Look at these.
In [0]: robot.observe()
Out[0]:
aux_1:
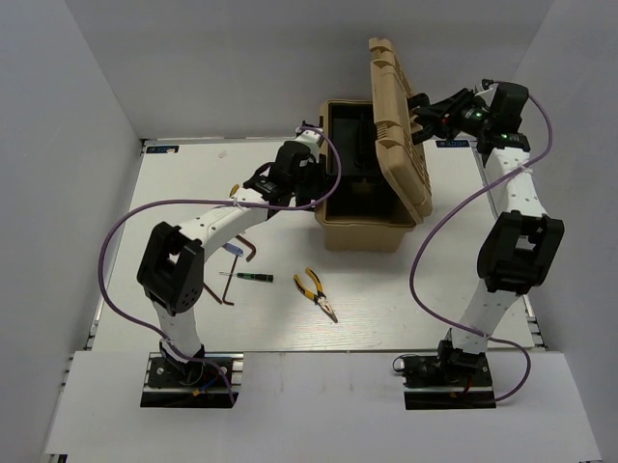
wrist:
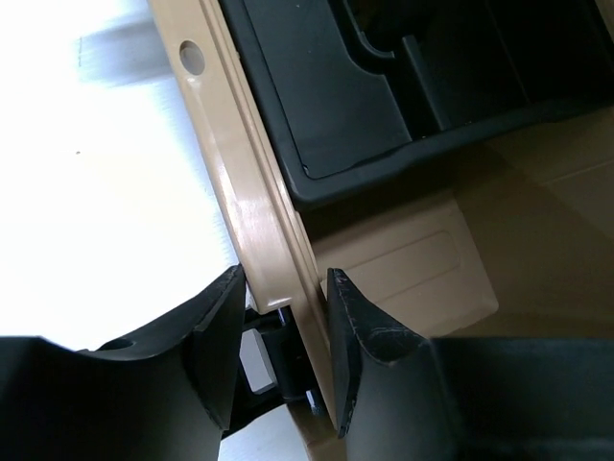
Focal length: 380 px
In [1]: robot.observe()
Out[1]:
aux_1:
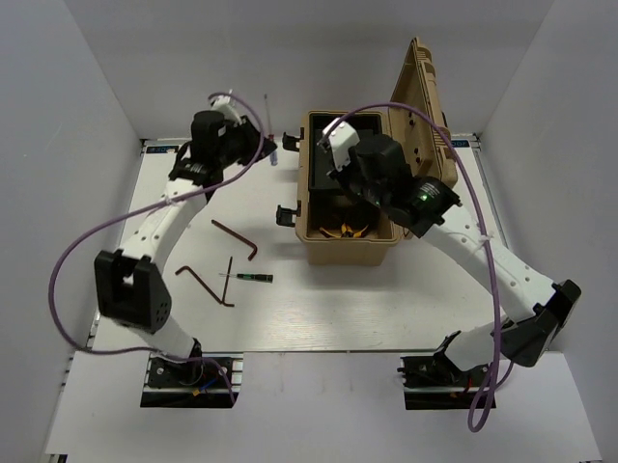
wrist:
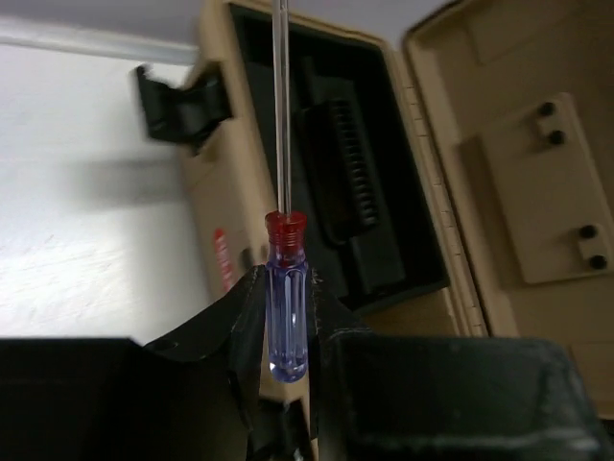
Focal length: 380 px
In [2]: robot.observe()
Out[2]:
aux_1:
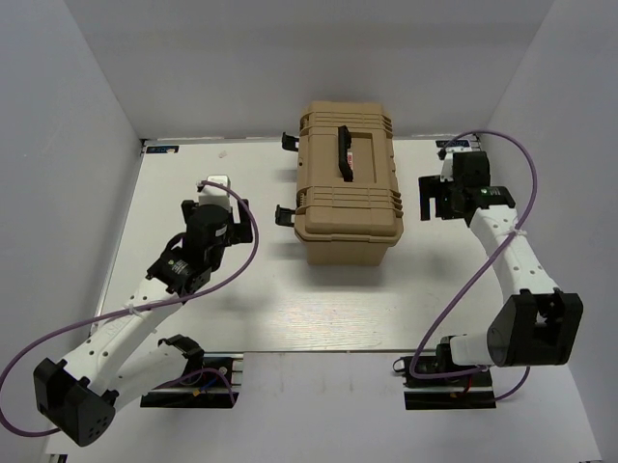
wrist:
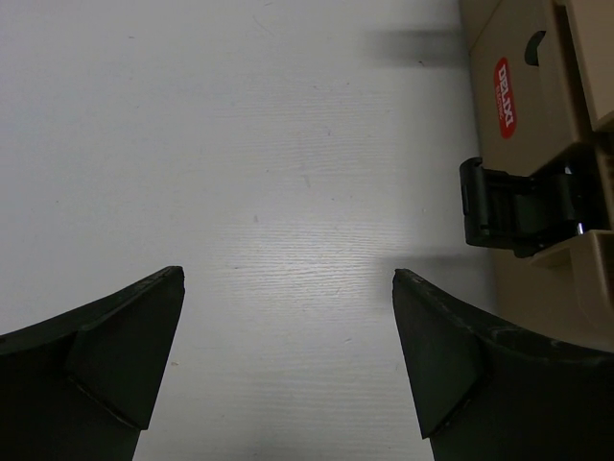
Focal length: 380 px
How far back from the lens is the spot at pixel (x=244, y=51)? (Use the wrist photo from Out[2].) 43.1 centimetres
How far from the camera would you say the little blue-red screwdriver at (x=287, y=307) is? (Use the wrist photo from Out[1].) 14.3 centimetres
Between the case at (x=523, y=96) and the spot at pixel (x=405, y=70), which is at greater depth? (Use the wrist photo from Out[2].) the spot at pixel (x=405, y=70)
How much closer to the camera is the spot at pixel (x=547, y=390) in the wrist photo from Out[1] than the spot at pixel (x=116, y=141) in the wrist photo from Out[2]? 36.9 centimetres
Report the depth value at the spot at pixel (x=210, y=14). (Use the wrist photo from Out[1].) 29.2 centimetres
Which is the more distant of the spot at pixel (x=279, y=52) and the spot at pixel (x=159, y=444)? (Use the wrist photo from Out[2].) the spot at pixel (x=279, y=52)
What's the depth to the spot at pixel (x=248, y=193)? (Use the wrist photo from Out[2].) 38.2 centimetres
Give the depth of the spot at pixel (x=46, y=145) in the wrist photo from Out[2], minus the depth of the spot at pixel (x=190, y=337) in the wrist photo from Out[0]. 32.1 centimetres
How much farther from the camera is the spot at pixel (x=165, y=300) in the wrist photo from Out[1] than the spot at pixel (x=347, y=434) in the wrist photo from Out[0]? 30.6 centimetres
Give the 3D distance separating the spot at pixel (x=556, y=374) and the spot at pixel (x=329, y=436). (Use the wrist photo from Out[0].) 13.3 centimetres
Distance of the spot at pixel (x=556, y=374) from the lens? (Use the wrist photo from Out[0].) 3.2 centimetres
